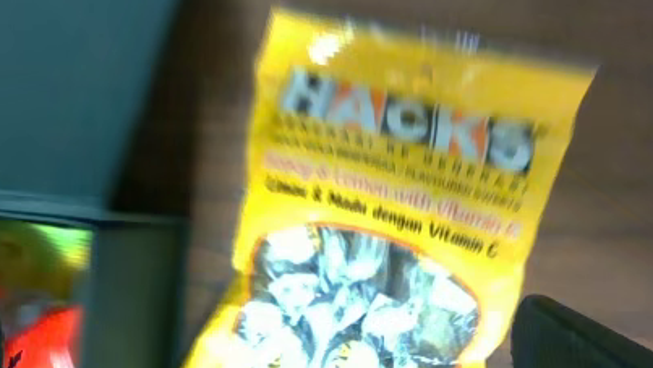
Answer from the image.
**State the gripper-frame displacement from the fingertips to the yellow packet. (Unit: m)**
right by 0.054m / up by 0.003m / forward by 0.091m

